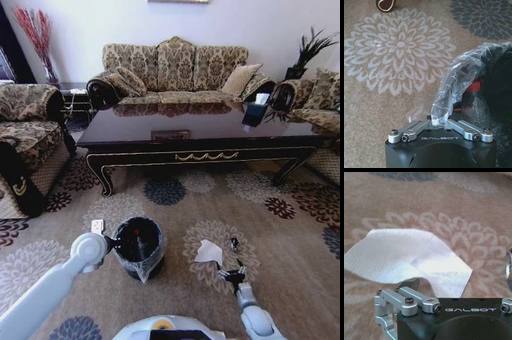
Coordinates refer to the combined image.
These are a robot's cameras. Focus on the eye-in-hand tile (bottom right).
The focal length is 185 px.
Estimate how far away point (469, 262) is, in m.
0.354
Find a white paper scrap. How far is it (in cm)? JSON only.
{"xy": [401, 255], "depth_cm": 29.6}
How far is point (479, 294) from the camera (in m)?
0.290
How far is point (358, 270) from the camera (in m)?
0.253
